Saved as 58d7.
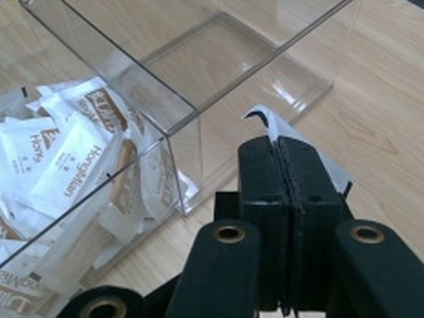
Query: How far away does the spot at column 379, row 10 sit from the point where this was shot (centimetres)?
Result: 42.3
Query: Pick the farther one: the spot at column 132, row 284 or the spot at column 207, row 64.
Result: spot at column 207, row 64
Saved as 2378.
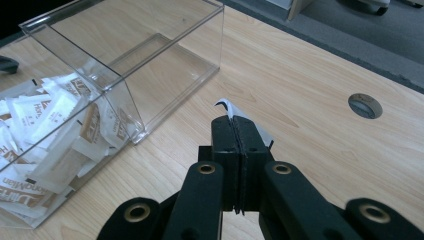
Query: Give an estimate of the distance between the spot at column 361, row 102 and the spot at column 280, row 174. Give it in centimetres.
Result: 36.3
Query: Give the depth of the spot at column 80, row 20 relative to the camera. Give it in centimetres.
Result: 29.4
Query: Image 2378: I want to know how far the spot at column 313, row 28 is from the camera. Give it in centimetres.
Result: 146.2
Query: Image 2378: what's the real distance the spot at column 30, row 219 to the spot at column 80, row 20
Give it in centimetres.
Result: 24.9
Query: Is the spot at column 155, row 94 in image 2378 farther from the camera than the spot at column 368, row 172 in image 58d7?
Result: no
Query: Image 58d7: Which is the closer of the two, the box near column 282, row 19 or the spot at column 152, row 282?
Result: spot at column 152, row 282
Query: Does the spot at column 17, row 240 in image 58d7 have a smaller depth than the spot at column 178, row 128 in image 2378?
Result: yes
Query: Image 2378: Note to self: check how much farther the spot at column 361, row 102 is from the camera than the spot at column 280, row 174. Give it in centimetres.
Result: 28.3
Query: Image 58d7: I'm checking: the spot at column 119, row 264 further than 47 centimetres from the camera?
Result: no
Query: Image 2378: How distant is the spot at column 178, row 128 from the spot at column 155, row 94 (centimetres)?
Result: 6.1
